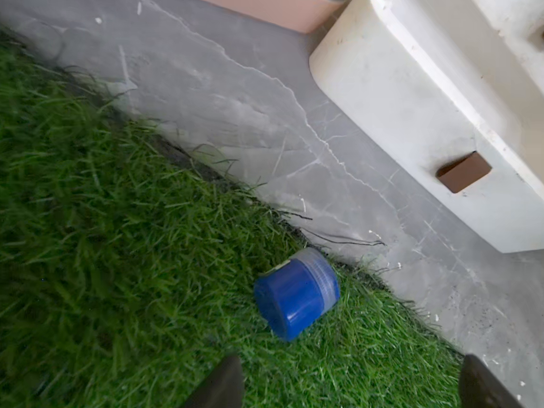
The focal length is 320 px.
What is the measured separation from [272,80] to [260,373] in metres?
0.171

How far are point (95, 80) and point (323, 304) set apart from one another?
157 mm

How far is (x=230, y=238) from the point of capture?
0.180 meters

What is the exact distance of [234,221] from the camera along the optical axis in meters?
0.184

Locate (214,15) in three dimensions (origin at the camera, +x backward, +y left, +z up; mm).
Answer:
(-219, 35, 116)

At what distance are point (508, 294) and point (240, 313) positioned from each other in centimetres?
26.8

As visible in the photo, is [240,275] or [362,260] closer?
[240,275]

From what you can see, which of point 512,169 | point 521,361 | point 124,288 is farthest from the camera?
point 521,361

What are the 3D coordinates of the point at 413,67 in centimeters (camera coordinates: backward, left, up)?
(-18.1, -8.7, 7.9)

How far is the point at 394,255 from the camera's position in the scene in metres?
0.232

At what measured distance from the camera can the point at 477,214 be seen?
25.3 centimetres

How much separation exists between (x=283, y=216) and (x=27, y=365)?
123 mm

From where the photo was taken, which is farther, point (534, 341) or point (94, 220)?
point (534, 341)

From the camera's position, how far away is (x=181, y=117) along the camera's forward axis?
0.643 feet

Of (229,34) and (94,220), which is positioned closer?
(94,220)

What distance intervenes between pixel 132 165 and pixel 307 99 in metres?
0.124

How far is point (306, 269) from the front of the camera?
16.3cm

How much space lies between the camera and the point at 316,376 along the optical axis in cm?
17.9

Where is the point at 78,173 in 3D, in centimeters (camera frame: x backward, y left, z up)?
(-16.3, 8.1, 1.3)

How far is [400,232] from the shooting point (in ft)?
0.788

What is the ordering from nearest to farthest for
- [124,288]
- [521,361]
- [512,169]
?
[124,288] < [512,169] < [521,361]

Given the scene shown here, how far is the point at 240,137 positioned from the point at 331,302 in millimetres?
109

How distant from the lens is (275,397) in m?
0.170
